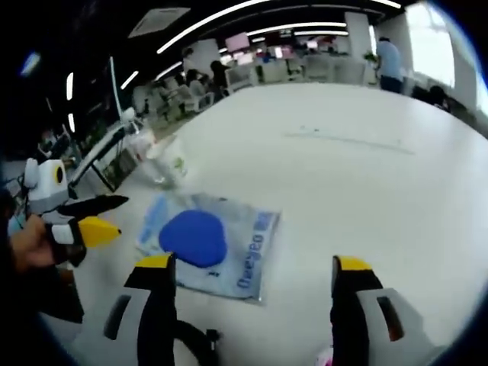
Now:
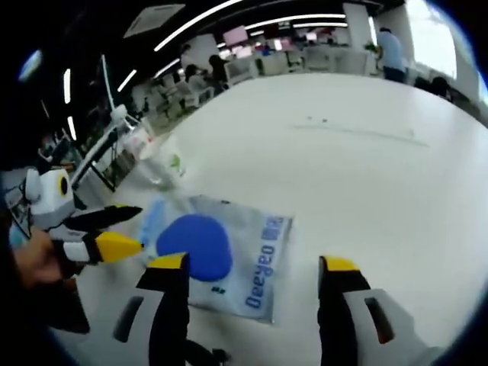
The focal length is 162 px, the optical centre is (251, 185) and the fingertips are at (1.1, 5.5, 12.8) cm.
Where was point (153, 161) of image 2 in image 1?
[159, 161]
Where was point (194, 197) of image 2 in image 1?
[195, 194]
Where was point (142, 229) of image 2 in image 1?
[145, 223]
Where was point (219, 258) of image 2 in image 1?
[215, 247]
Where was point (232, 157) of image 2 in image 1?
[231, 161]
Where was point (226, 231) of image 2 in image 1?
[222, 224]
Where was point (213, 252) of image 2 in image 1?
[210, 242]
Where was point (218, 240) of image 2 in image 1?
[215, 232]
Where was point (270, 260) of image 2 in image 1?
[259, 247]
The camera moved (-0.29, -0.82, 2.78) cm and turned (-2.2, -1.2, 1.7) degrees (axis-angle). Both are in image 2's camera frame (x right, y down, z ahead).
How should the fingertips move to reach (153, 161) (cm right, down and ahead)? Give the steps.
Same point in image 1: (159, 161)
Lens distortion: too large to triangulate
Estimated depth ≈ 20.9 cm
Right of the camera ≈ -14.7 cm
Down from the camera ≈ -3.7 cm
Offset = (right, down, depth) − fingertips = (-14.7, -3.7, 20.9) − (1.1, 5.5, 12.8) = (-15.8, -9.2, 8.1) cm
Would the fingertips close on that exact spot? no
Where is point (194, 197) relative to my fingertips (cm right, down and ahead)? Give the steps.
Same point in image 1: (195, 194)
Lens distortion: small
Corrected for the turn = (195, 194) rotated by (2.2, 1.2, -1.7) degrees = (199, 189)
Parallax in y = 189 − 197 = -8 px, too small to triangulate
Estimated depth ≈ 21.1 cm
Right of the camera ≈ -7.8 cm
Down from the camera ≈ 1.6 cm
Offset = (right, down, depth) − fingertips = (-7.8, 1.6, 21.1) − (1.1, 5.5, 12.8) = (-8.9, -3.9, 8.3) cm
Would the fingertips close on that exact spot? no
